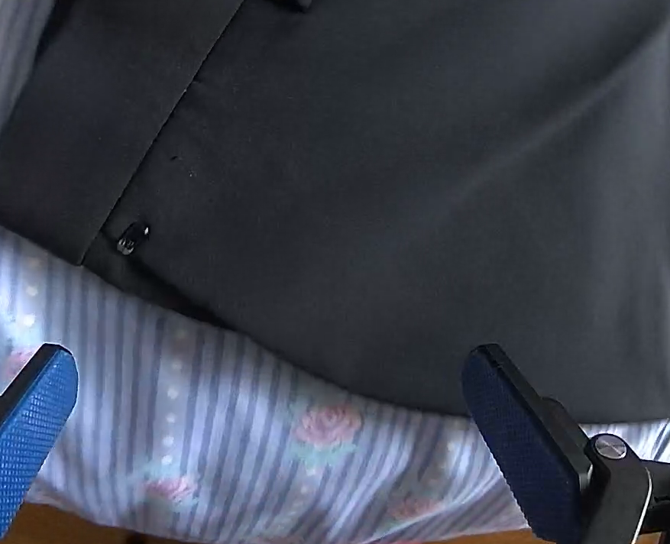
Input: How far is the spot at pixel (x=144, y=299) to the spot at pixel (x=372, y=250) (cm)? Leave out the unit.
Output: 6.5
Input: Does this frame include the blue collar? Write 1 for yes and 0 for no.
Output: 0
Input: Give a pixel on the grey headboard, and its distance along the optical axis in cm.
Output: Not in frame
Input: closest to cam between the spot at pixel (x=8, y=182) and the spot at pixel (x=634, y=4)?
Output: spot at pixel (x=8, y=182)
